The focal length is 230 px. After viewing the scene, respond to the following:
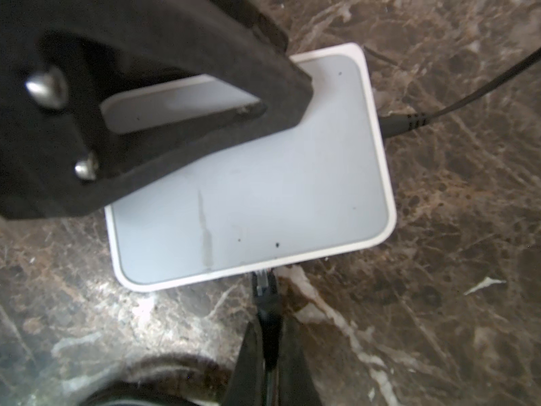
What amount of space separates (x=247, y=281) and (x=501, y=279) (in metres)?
0.112

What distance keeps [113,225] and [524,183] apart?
17.5 centimetres

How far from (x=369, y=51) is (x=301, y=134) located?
0.058 meters

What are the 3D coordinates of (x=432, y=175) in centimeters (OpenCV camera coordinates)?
(7.3, -1.2, 10.2)

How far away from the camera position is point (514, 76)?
0.103m

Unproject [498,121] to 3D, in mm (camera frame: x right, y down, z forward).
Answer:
(104, -35, 102)

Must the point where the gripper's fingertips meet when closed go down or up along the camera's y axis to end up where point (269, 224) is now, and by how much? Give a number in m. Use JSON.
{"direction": "up", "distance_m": 0.042}

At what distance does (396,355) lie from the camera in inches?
3.94

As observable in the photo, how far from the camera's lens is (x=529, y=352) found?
9.9cm

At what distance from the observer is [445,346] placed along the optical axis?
100mm

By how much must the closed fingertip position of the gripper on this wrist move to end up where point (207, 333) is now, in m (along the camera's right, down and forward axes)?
(-0.028, 0.005, 0.008)

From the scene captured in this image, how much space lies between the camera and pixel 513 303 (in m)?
0.099

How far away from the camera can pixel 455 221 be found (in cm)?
10.1

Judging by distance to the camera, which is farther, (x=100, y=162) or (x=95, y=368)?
(x=95, y=368)

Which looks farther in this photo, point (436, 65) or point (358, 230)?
point (436, 65)

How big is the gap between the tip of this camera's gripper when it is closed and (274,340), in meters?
0.009

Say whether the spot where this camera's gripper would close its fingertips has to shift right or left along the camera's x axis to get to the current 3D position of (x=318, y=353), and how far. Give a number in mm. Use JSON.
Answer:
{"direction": "right", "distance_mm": 22}

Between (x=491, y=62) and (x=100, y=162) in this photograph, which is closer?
(x=100, y=162)

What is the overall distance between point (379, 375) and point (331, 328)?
28 millimetres

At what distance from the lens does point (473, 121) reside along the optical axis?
0.337 ft

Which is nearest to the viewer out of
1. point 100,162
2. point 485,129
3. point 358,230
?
point 100,162

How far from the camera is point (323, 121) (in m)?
0.084

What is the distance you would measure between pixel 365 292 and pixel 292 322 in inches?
1.40

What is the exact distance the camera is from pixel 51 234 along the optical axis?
4.20 inches

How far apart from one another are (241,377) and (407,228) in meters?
0.087

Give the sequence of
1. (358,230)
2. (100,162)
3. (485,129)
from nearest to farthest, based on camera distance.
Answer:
1. (100,162)
2. (358,230)
3. (485,129)

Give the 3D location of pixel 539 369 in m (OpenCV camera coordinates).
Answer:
(0.117, 0.067, 0.098)
